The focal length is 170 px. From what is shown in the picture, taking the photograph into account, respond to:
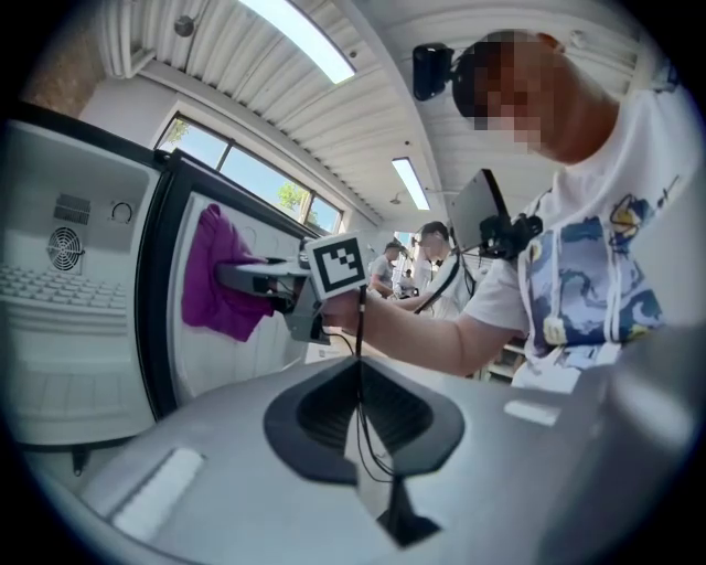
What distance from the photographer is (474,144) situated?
3.902 ft

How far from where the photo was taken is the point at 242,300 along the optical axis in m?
0.20

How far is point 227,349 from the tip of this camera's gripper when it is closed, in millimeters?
277

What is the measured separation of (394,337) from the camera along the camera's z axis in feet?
0.81

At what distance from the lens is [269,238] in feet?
0.95

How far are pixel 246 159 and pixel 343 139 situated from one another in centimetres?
136.1

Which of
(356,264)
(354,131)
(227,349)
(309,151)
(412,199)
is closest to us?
(356,264)

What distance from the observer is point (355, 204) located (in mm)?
3264

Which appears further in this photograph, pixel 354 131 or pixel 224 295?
pixel 354 131

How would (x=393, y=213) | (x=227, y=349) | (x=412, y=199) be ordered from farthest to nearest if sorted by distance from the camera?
(x=393, y=213) → (x=412, y=199) → (x=227, y=349)

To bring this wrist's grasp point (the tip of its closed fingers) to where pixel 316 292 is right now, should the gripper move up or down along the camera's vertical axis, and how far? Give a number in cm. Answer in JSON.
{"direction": "up", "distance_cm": 3.8}

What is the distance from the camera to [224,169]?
1626 mm

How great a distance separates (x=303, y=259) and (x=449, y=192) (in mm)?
2609

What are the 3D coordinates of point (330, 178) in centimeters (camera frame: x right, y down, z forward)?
(-36.7, -172.6, 256.9)

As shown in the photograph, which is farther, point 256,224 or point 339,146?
point 339,146

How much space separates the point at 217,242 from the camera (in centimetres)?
17.3

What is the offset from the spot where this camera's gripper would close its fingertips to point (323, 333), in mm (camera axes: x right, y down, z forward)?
(-50, 26, 128)

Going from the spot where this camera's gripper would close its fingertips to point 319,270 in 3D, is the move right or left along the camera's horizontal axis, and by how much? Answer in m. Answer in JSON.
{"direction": "left", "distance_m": 0.044}

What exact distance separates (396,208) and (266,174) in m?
2.53

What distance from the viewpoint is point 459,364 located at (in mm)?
247

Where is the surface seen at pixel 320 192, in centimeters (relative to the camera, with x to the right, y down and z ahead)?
(-58.0, -160.7, 284.3)

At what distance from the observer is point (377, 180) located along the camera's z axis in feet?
8.17

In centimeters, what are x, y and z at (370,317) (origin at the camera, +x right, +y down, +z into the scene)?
(2.7, 5.5, 24.3)

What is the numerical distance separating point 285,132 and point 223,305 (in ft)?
8.47

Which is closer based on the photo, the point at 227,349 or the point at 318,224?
the point at 227,349

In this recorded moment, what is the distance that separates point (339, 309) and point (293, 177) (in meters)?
2.92

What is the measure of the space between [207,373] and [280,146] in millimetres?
2576
